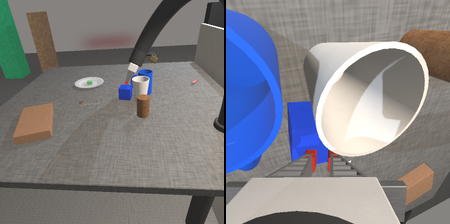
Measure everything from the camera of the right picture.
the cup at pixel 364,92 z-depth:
149mm
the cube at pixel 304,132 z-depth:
142mm
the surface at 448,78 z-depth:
151mm
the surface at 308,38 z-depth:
152mm
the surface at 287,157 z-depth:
229mm
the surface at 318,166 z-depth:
270mm
